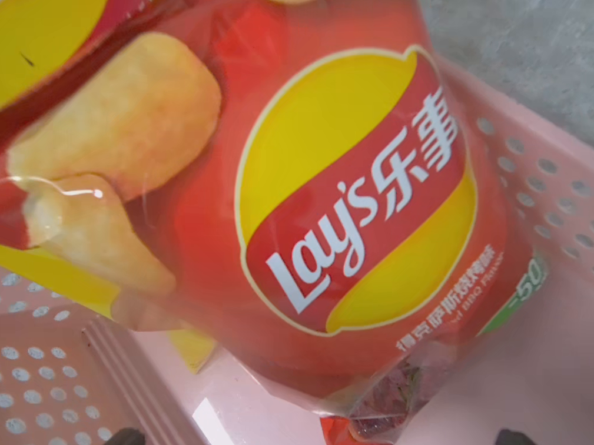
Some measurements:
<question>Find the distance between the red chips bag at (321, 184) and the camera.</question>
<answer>11.0 centimetres</answer>
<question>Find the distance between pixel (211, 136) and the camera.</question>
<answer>10.2 centimetres</answer>
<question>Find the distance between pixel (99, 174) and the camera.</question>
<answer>10.0 centimetres</answer>
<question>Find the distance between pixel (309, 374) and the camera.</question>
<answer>13.8 centimetres</answer>
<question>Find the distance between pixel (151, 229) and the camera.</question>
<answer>10.5 centimetres</answer>
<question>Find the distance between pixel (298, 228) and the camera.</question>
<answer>11.2 centimetres</answer>
